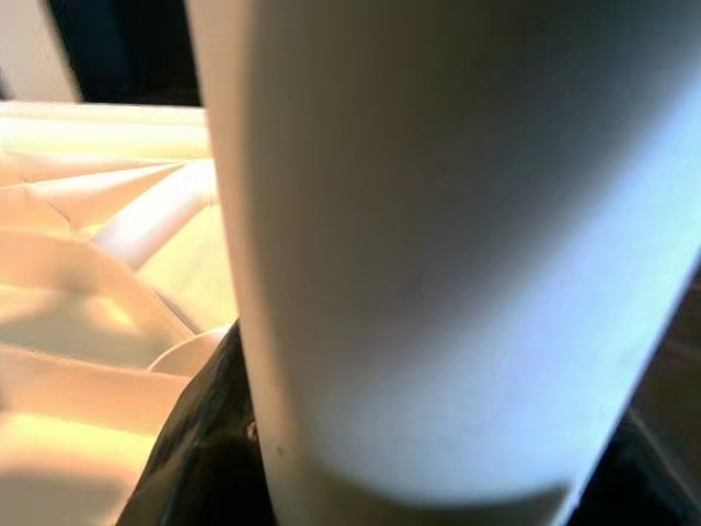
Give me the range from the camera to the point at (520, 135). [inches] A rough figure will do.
Roughly 2 in
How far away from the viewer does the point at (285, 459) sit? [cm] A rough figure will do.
Roughly 6 cm
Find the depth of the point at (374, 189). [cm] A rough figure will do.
Roughly 5 cm
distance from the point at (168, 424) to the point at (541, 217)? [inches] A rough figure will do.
Roughly 2 in
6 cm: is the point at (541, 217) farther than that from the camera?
No
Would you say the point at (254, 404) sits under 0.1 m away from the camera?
Yes
